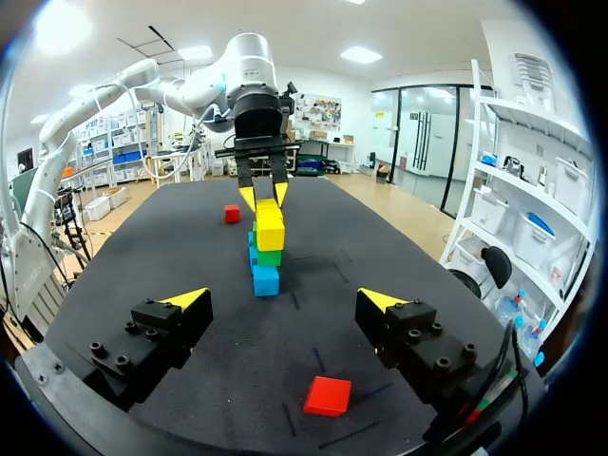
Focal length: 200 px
1. If the picture loses rows of pixels from its top, does the small red cube seen at [233, 211] outlast the slightly red cube seen at [324, 387]?
no
2. Suppose a laser rangefinder on the camera measures both. Which reflection returns sooner, the yellow cube seen at [271, 228] or the slightly red cube seen at [324, 387]?
the slightly red cube
3. Is it correct to say that the slightly red cube seen at [324, 387] sits nearer to the camera than the yellow cube seen at [271, 228]?
yes
